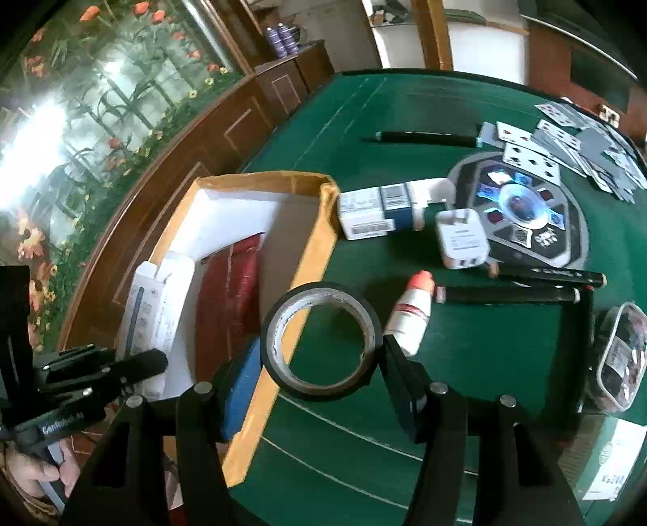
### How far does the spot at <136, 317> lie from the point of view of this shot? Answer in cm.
14.6 centimeters

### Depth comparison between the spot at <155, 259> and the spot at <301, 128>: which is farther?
the spot at <301, 128>

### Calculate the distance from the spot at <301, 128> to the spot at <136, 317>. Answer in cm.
40.2 centimeters

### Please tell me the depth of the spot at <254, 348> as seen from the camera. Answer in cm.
10.7 centimeters

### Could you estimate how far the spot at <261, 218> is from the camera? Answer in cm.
29.5 centimeters

